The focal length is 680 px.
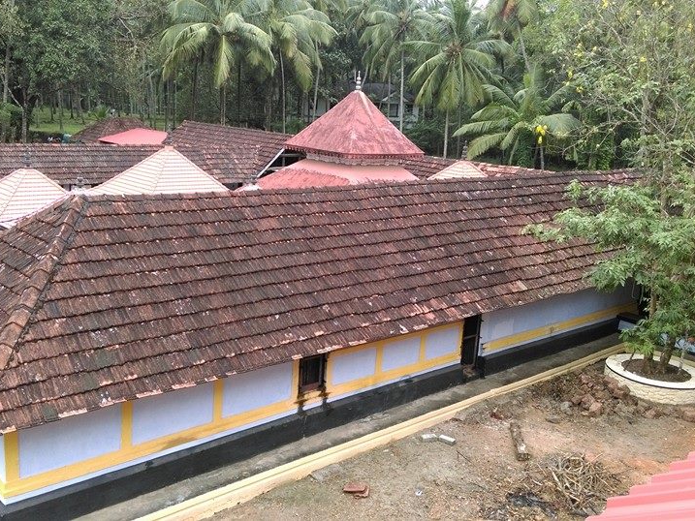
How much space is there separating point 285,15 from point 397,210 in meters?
25.8

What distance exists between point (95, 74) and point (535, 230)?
2635cm

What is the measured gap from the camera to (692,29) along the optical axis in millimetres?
12527

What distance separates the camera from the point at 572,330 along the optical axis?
13.5 m

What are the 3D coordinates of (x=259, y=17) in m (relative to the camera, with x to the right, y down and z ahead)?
(-4.33, -11.89, 33.11)

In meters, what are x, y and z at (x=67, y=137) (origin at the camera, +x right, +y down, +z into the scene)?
(-14.31, -6.31, 34.22)

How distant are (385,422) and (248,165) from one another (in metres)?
14.2

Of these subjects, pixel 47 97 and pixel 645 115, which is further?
pixel 47 97

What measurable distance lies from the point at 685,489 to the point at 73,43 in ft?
97.7

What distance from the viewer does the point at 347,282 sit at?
31.7 feet

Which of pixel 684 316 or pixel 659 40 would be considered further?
pixel 659 40

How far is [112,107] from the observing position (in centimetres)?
5929

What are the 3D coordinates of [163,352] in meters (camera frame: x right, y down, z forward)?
(-2.06, 1.02, 7.52)

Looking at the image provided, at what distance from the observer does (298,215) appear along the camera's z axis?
404 inches

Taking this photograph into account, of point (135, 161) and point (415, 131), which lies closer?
point (135, 161)

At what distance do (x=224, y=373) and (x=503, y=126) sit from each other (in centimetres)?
2530

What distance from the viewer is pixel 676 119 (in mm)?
12994

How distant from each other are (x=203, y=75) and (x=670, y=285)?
34.1 metres

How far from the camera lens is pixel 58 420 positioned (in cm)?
677

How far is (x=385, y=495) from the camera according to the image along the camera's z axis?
8337mm

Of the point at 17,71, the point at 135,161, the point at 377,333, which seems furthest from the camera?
the point at 17,71

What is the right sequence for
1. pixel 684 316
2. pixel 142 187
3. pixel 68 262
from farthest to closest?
1. pixel 142 187
2. pixel 684 316
3. pixel 68 262

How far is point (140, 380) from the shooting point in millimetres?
7153
